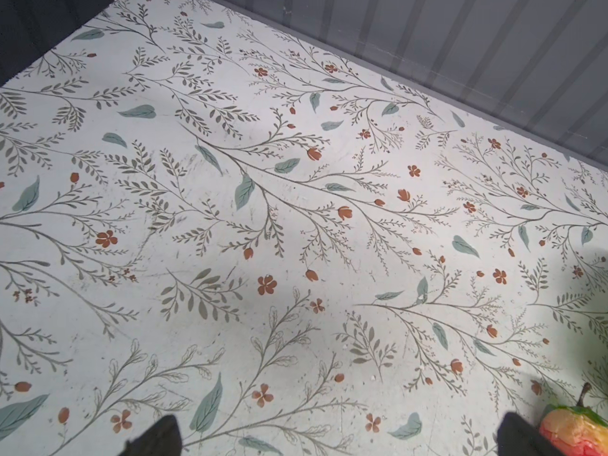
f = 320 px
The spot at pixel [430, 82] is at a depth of 48 centimeters.
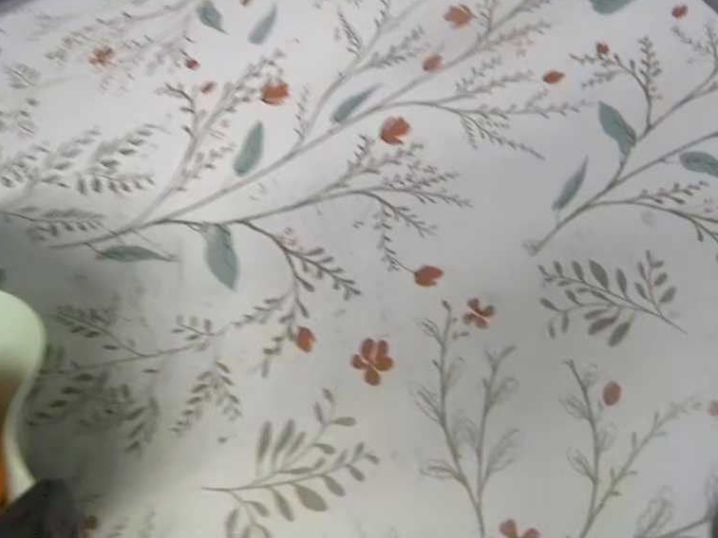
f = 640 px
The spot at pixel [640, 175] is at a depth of 26 centimeters.
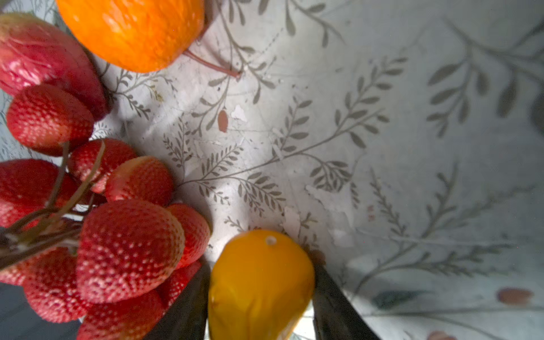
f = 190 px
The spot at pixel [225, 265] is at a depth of 8 centimeters.
